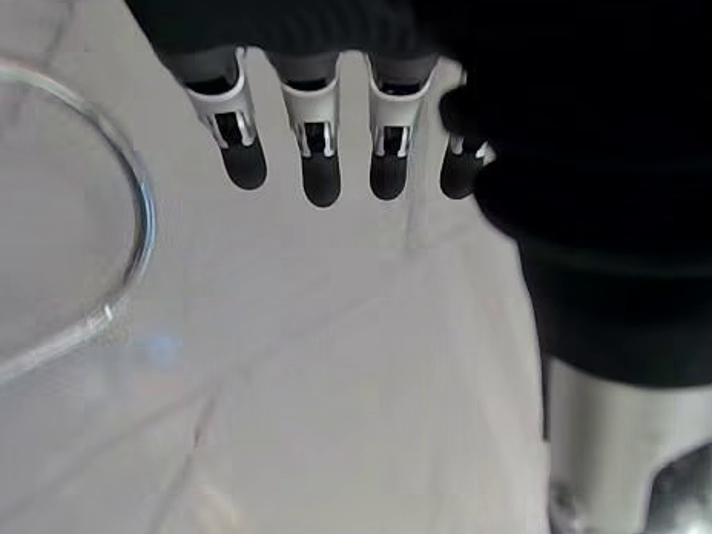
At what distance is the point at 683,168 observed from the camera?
65 mm

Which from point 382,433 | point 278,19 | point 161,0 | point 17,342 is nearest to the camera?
point 278,19

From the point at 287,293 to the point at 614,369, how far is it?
1.866ft

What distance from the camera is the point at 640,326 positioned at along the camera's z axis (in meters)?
0.125

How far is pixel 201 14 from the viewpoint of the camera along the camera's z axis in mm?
129

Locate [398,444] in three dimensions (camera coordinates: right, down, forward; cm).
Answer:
(6.7, 29.2, 76.0)

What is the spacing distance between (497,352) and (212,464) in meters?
0.571

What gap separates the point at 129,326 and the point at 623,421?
1.792 ft

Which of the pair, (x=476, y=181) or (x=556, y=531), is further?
(x=556, y=531)

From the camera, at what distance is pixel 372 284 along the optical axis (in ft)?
2.497

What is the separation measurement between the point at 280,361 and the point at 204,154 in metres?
0.290

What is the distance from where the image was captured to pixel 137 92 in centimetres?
60.7

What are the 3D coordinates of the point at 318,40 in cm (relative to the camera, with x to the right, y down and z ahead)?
(-0.6, -3.8, 8.3)

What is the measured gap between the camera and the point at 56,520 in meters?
0.503

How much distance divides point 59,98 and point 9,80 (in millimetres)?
44

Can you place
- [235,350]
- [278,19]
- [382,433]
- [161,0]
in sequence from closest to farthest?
1. [278,19]
2. [161,0]
3. [235,350]
4. [382,433]

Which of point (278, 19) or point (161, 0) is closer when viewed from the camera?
point (278, 19)

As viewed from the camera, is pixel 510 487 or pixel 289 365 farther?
pixel 510 487

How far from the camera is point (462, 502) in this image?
82.9cm

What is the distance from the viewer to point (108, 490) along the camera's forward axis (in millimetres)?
533

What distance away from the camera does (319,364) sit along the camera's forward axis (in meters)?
0.693

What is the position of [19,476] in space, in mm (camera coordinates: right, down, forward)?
(-341, 213, 491)

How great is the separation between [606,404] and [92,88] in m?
0.629
